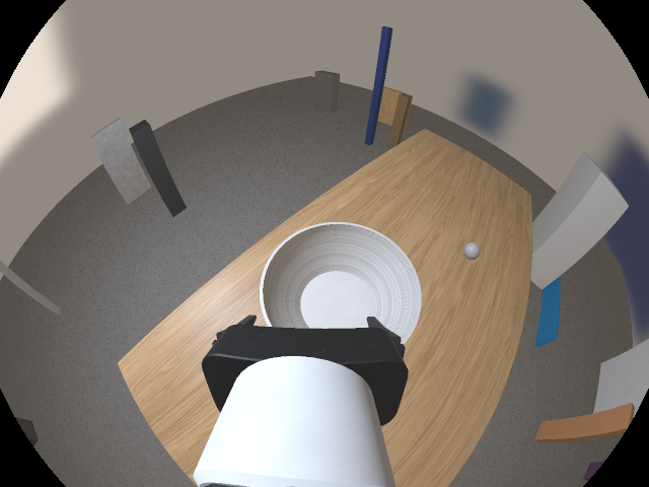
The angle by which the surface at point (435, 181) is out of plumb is 90°.
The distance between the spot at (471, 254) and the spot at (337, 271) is 30.0 centimeters.
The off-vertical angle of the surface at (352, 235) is 27°.
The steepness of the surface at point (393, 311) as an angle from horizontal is 53°.
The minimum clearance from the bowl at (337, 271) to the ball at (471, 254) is 19.8 centimeters.
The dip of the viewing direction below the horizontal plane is 54°.
